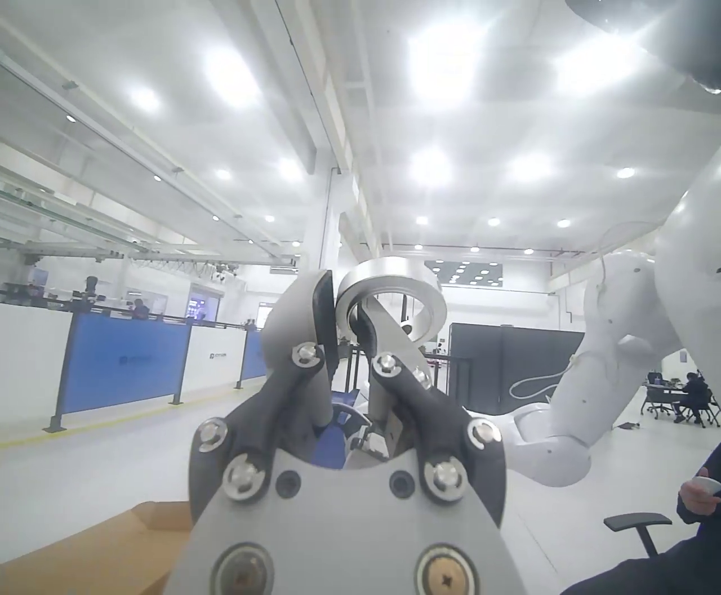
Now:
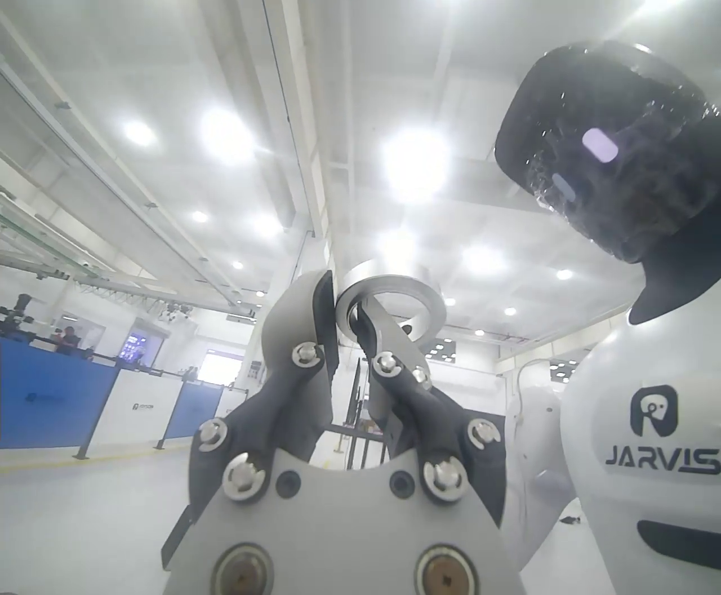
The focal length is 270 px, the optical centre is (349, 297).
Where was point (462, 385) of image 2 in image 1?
[511, 308]
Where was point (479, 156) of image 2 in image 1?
[515, 41]
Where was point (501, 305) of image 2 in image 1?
[552, 217]
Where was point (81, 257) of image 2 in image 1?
[128, 235]
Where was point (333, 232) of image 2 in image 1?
[359, 165]
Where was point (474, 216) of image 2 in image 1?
[516, 117]
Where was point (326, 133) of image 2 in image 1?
[336, 49]
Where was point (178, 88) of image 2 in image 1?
[173, 37]
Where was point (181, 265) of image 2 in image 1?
[218, 227]
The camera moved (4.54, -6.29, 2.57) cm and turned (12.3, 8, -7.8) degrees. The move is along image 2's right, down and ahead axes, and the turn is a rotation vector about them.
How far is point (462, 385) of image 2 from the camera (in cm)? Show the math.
Same point in image 1: (511, 308)
Lens distortion: small
Corrected for the turn = (511, 308) rotated by (-12.3, -8, 7.8) degrees = (462, 384)
Parallax in y = 384 − 385 = -1 px, too small to triangulate
Depth by eye ≈ 771.3 cm
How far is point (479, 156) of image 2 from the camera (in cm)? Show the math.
Same point in image 1: (515, 41)
Lens distortion: too large to triangulate
Depth by eye ≈ 444.1 cm
